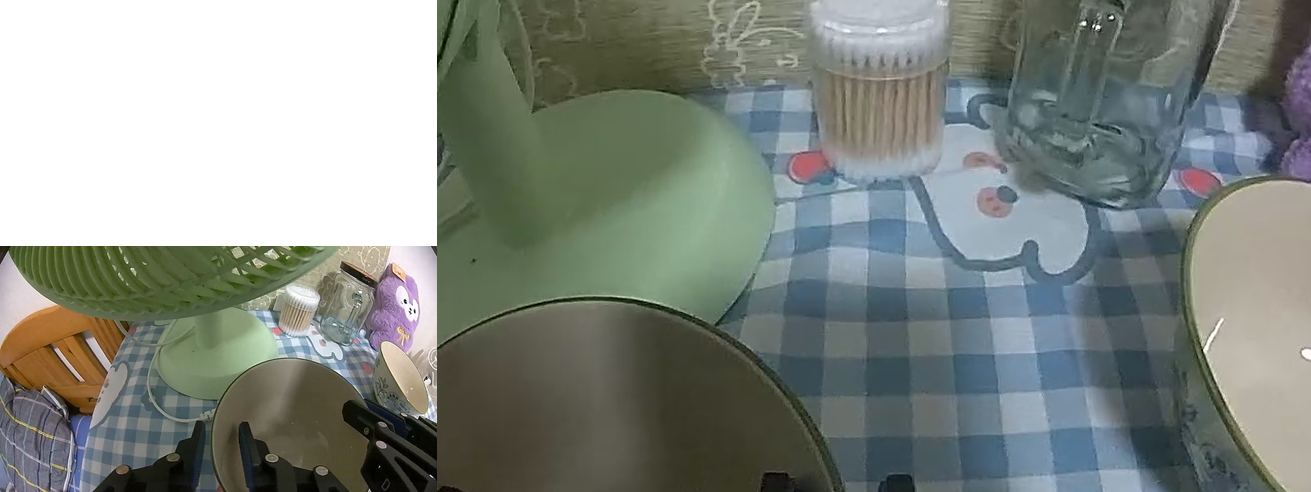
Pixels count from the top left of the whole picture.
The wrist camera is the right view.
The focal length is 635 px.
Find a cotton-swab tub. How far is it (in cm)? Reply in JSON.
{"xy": [880, 82], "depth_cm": 21.9}
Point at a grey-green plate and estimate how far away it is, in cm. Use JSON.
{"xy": [570, 421], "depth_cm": 15.5}
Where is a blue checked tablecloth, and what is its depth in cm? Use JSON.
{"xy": [1003, 369], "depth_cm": 20.5}
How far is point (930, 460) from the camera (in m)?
0.19
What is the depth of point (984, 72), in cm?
29.2
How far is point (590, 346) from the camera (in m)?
0.15
